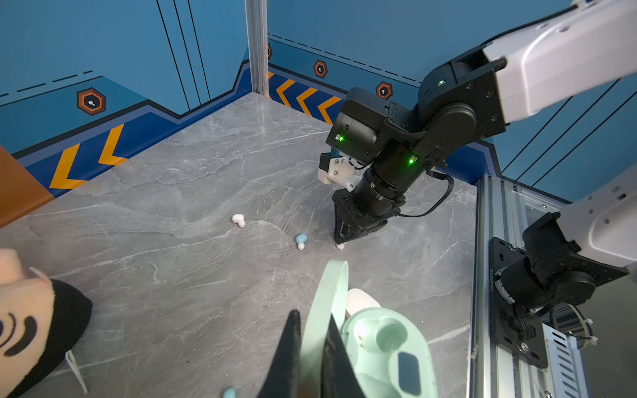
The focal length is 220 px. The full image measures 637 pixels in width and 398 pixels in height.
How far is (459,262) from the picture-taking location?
16.13 inches

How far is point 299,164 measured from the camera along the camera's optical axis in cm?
53.6

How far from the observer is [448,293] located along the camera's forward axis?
36.9 centimetres

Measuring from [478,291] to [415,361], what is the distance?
375mm

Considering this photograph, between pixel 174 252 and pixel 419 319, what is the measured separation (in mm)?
397

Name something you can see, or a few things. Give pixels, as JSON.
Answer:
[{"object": "plush toy", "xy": [31, 327]}]

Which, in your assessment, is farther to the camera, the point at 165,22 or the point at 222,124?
the point at 222,124

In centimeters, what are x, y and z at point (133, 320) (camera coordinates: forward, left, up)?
(29.7, 23.6, -15.7)

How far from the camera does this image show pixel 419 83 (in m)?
0.55

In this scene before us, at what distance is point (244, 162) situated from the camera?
517 millimetres

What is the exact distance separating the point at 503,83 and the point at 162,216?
0.49 metres

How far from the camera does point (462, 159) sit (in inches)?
23.63

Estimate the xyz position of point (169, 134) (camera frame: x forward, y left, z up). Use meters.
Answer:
(0.579, 0.366, 0.146)

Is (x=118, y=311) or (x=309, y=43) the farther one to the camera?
(x=309, y=43)

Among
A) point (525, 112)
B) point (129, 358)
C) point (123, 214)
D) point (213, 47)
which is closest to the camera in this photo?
point (525, 112)

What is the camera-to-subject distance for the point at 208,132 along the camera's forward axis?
22.68 inches

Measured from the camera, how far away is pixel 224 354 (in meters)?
0.28

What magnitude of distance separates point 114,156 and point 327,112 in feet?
1.85
